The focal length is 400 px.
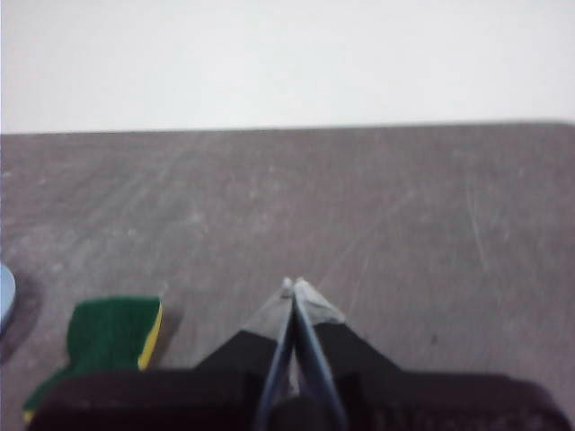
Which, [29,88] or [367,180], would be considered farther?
[29,88]

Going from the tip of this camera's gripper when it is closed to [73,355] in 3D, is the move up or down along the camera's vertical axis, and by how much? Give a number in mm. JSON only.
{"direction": "down", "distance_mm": 77}

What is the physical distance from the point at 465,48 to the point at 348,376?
75.3 cm

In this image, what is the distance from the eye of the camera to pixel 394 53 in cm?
70.7

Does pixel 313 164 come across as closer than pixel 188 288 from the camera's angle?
No

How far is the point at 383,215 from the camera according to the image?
484mm

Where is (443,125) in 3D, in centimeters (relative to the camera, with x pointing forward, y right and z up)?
(75.3, 27.5, 16.6)

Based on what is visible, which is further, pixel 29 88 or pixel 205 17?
pixel 29 88

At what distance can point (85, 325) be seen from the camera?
30.8cm

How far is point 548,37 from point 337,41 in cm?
35.0

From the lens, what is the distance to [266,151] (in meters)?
0.687

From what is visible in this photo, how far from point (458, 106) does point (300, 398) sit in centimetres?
75.8

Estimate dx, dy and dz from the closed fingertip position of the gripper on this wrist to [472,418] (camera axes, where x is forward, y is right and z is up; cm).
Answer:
(-8.0, 2.4, -0.1)

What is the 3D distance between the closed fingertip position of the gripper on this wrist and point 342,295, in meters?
0.245

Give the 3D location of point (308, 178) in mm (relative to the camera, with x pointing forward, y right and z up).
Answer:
(584, 20, 52)

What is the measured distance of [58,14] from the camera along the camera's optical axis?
0.717m

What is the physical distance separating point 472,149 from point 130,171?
0.539 meters

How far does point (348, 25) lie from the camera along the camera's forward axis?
69.1cm

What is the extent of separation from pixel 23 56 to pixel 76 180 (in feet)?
1.088

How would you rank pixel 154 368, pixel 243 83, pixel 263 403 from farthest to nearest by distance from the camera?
pixel 243 83 → pixel 154 368 → pixel 263 403

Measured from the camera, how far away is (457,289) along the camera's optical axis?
36.8cm

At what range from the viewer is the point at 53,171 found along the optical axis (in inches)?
25.59

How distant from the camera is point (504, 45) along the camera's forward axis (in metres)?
0.687

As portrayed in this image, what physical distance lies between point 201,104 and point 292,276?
501 millimetres

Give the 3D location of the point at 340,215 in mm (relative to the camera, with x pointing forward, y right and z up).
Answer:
(491, 56, -1)

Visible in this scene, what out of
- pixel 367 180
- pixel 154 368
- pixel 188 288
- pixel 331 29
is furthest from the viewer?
pixel 331 29

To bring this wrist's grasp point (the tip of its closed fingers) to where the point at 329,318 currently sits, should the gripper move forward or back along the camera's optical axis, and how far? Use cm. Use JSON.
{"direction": "back", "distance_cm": 3.0}
